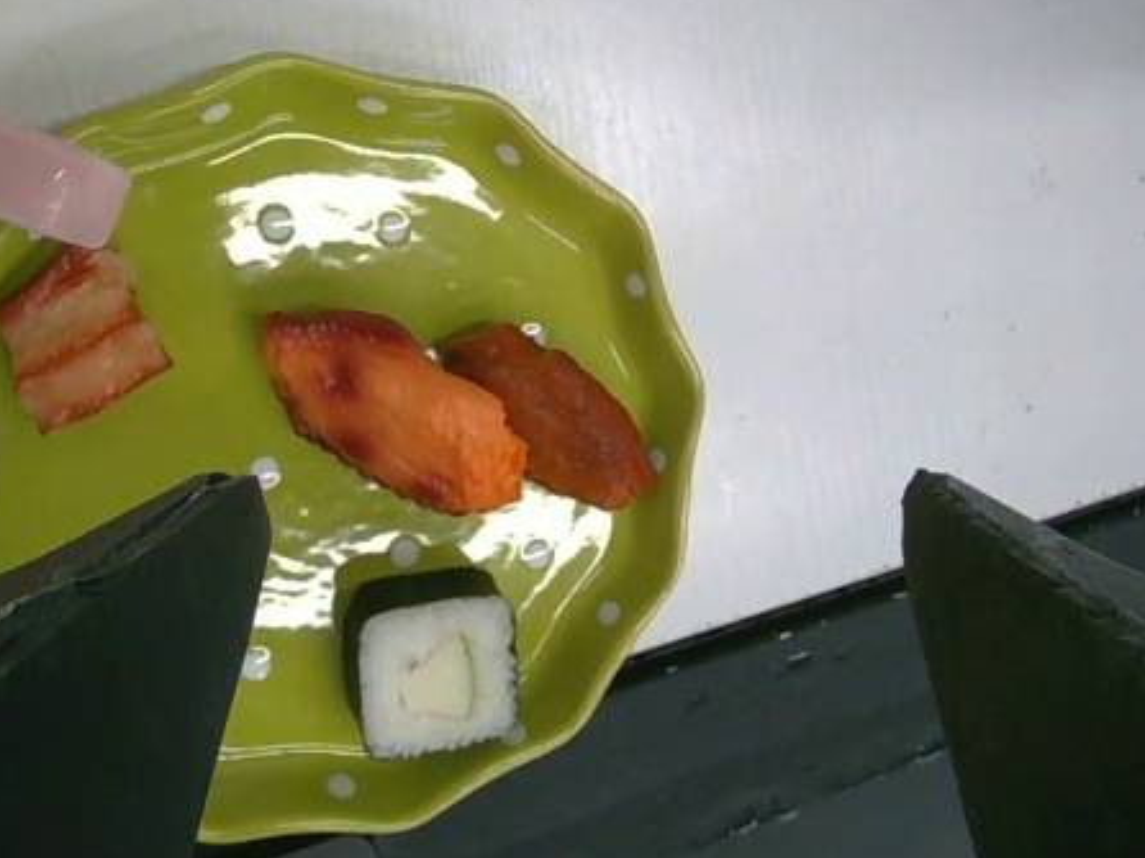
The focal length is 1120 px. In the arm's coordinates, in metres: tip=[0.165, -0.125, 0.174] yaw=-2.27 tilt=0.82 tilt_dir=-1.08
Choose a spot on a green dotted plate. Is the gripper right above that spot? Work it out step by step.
Green dotted plate: at (345, 191)
Spot straight below the gripper: (389, 379)
Error right in the picture ≈ -0.005 m
Error up in the picture ≈ 0.044 m
Picture right, in the arm's axes = (cos(yaw), sin(yaw)) = (cos(-2.27), sin(-2.27)) = (-0.644, -0.765)
Picture up, in the arm's axes = (-sin(yaw), cos(yaw)) = (0.765, -0.644)
Move = error right × picture right + error up × picture up = -0.005 × (-0.644, -0.765) + 0.044 × (0.765, -0.644) = (0.037, -0.025) m
New position = tip + move = (0.165, -0.125) + (0.037, -0.025) = (0.202, -0.150) m
Distance to move = √(0.037² + (-0.025)²) = 0.045 m
Lined up (within 0.02 m)? 0.045 ≥ 0.02, so no
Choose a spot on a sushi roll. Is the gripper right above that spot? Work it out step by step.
Sushi roll: at (427, 628)
Spot straight below the gripper: (389, 379)
Error right in the picture ≈ 0.009 m
Error up in the picture ≈ -0.064 m
Picture right, in the arm's axes = (cos(yaw), sin(yaw)) = (cos(-2.27), sin(-2.27)) = (-0.644, -0.765)
Picture up, in the arm's axes = (-sin(yaw), cos(yaw)) = (0.765, -0.644)
Move = error right × picture right + error up × picture up = 0.009 × (-0.644, -0.765) + (-0.064) × (0.765, -0.644) = (-0.055, 0.034) m
New position = tip + move = (0.165, -0.125) + (-0.055, 0.034) = (0.110, -0.091) m
Distance to move = √((-0.055)² + 0.034²) = 0.065 m
Lined up (within 0.02 m)? 0.065 ≥ 0.02, so no
